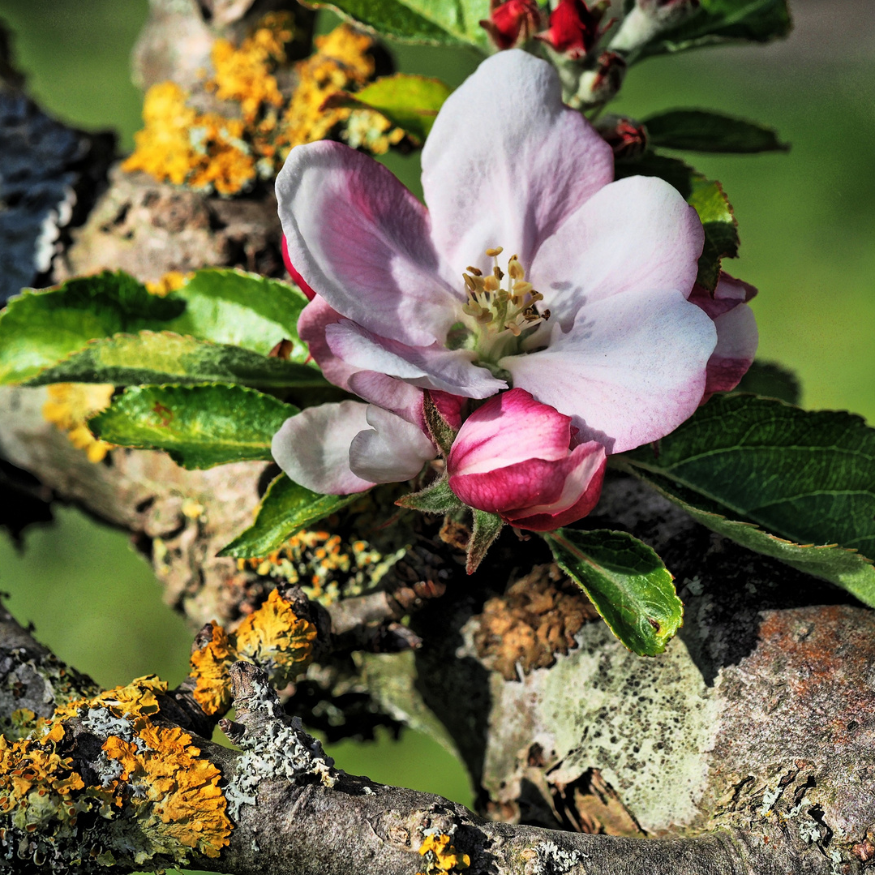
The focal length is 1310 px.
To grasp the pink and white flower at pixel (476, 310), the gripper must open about 0.037 m.
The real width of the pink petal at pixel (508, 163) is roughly 0.016 m.
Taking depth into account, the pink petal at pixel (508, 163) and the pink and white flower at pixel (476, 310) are 0.014 m apart.
